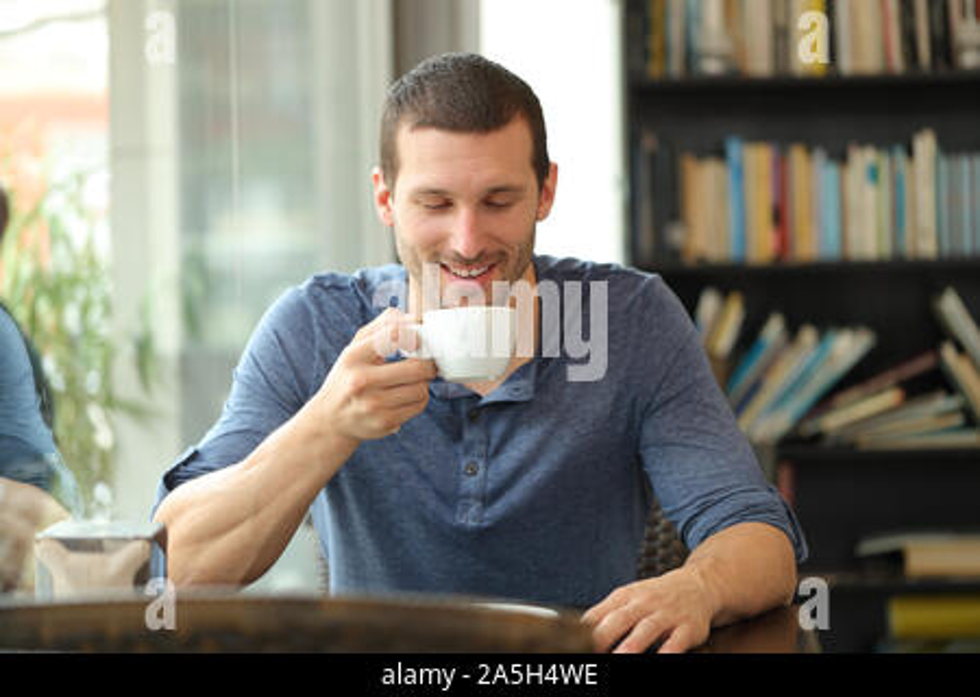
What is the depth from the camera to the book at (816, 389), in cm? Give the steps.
Opposite edges: (753, 440), (867, 328)
Physical size parallel to the image plane ≈ 37.6 cm
Size in pixels = √((867 - 753)² + (440 - 328)²) = 160 px
Focal length ≈ 1300 px
Distance = focal length × physical size / size in pixels = 1300 × 37.6 / 160 = 305.5 cm
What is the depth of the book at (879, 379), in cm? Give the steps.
Opposite edges: (818, 407), (937, 357)
Physical size parallel to the image plane ≈ 30.7 cm
Size in pixels = √((937 - 818)² + (407 - 357)²) = 129 px
Distance = focal length × physical size / size in pixels = 1300 × 30.7 / 129 = 309.4 cm
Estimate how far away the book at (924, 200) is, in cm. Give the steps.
Opposite edges: (924, 128), (925, 257)
Physical size parallel to the image plane ≈ 30.1 cm
Size in pixels = √((925 - 924)² + (257 - 128)²) = 129 px
Distance = focal length × physical size / size in pixels = 1300 × 30.1 / 129 = 303.3 cm
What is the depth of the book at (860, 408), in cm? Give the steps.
Opposite edges: (817, 427), (905, 393)
Physical size parallel to the image plane ≈ 22.2 cm
Size in pixels = √((905 - 817)² + (427 - 393)²) = 94 px
Distance = focal length × physical size / size in pixels = 1300 × 22.2 / 94 = 307.0 cm
